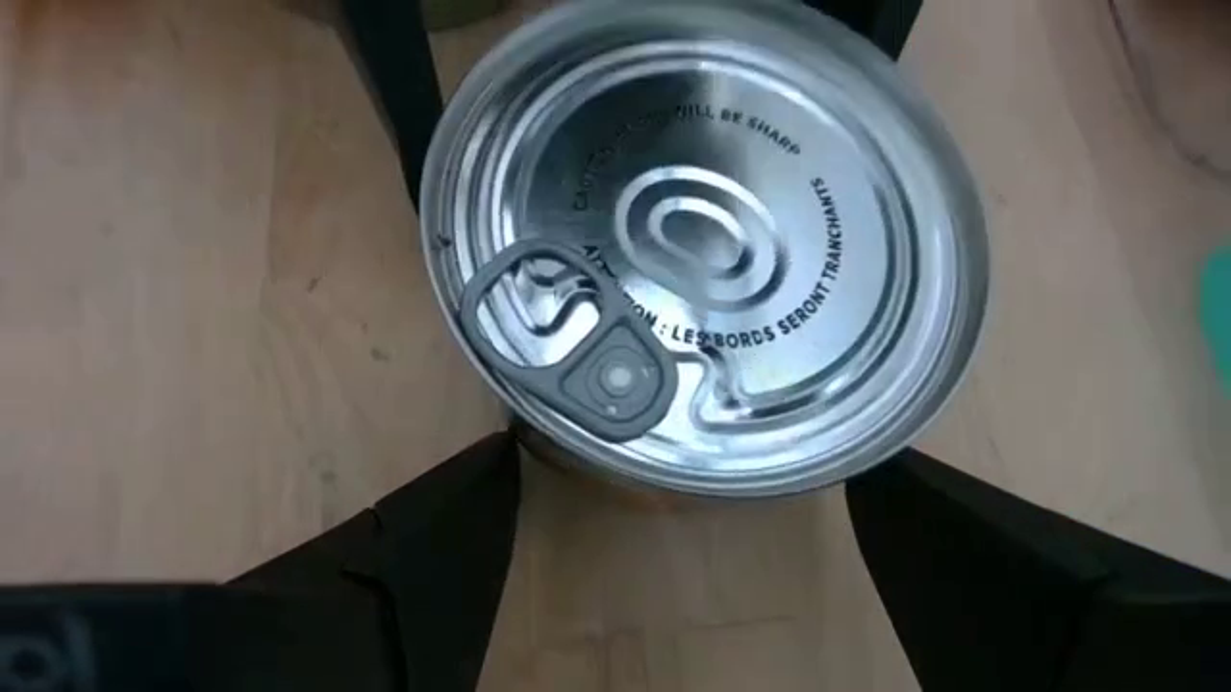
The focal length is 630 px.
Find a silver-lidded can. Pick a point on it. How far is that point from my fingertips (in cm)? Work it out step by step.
Where the fingertips would meet: pixel (678, 458), depth ≈ 10.9 cm
Silver-lidded can: pixel (699, 141), depth ≈ 9.3 cm
Ahead = object depth - fingertip depth = 9.3 - 10.9 = -1.6 cm
Right of the fingertips ≈ 0.2 cm
Down from the fingertips ≈ -5.0 cm
Straight-line distance = sqrt(ahead^2 + right^2 + down^2) = sqrt((-1.6)^2 + 0.2^2 + (-5.0)^2) = 5.3 cm
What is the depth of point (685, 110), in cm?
9.3
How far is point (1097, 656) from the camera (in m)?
0.056
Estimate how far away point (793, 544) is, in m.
0.124
